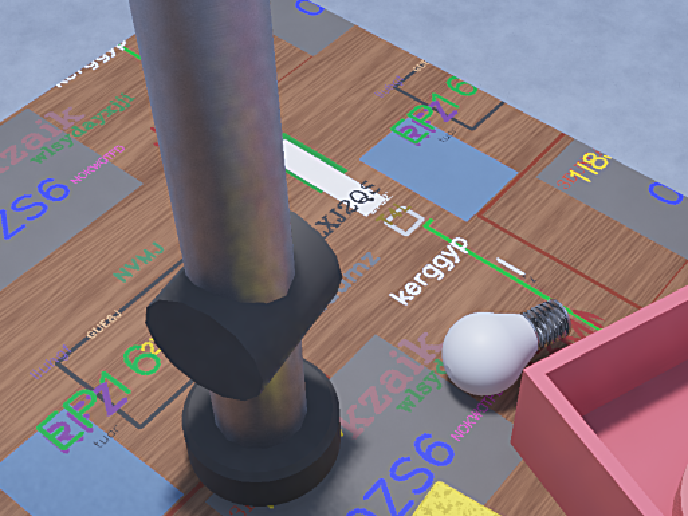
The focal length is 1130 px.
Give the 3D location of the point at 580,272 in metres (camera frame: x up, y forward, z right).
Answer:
(-0.010, 0.747, 0.157)

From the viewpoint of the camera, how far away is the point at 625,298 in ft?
2.402

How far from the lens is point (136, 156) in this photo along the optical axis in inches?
32.51

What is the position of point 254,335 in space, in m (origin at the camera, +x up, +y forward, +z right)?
(-0.036, 0.524, -0.041)

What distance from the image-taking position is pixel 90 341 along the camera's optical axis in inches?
28.24

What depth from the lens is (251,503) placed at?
2.072 feet

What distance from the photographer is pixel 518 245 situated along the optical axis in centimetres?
76.3

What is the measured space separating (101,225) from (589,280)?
13.05 inches

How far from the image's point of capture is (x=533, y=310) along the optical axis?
681mm

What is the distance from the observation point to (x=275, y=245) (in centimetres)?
51.0

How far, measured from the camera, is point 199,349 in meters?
0.545

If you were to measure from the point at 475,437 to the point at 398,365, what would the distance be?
2.71 inches

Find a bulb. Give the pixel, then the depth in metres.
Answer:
[500,346], 0.651 metres
